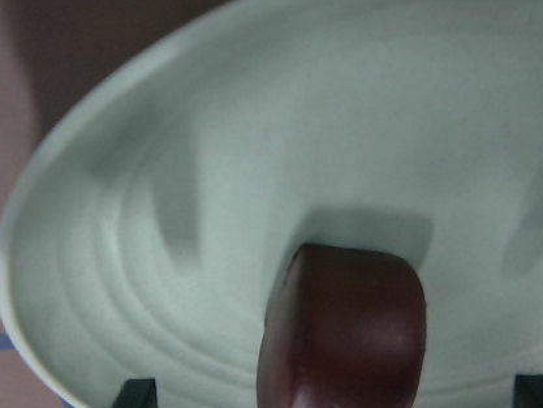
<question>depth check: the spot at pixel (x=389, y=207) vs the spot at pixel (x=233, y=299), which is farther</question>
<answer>The spot at pixel (x=233, y=299).</answer>
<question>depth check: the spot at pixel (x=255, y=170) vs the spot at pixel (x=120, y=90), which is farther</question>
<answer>The spot at pixel (x=255, y=170).</answer>
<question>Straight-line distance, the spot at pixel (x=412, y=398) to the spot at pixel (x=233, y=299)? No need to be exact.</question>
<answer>57 millimetres.</answer>
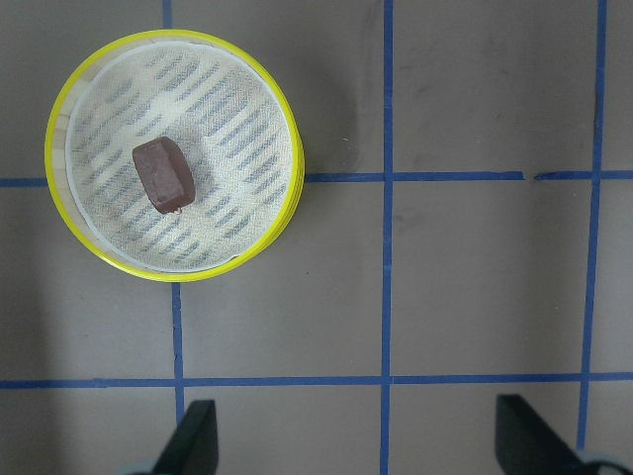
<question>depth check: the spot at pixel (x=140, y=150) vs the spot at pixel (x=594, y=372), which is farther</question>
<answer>The spot at pixel (x=594, y=372).</answer>
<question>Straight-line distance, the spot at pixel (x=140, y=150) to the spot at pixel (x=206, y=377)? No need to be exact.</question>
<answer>281 millimetres.</answer>
